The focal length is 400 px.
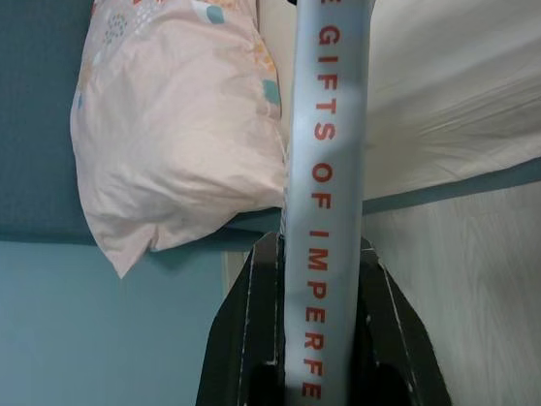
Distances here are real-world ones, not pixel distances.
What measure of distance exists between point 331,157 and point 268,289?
0.027 meters

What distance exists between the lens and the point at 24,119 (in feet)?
2.072

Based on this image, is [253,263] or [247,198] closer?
[253,263]

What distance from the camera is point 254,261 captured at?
0.081 metres

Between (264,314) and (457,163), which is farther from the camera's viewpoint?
(457,163)

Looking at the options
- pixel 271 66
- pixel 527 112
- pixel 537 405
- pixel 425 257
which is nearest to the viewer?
pixel 527 112

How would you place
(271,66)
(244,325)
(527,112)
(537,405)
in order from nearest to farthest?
1. (244,325)
2. (527,112)
3. (271,66)
4. (537,405)

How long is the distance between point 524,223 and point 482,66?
16.21 inches

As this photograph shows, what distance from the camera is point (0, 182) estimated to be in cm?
58.5

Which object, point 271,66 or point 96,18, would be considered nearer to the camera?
point 271,66

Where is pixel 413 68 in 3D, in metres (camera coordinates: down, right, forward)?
(-0.138, 0.146, 0.403)

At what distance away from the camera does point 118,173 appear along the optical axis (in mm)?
552

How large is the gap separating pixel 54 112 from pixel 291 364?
28.60 inches

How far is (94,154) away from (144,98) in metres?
0.142

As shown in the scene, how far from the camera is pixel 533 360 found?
635 millimetres

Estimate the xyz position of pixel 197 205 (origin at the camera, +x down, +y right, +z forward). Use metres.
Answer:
(0.004, -0.097, 0.532)

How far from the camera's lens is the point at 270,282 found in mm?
76

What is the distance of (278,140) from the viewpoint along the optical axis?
1.578 feet

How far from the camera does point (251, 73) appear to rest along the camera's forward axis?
0.499 m

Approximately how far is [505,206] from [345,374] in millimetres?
739

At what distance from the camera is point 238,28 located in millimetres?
510

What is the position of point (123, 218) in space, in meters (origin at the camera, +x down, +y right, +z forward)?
(0.023, -0.222, 0.608)

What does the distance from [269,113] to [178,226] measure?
24.6 cm
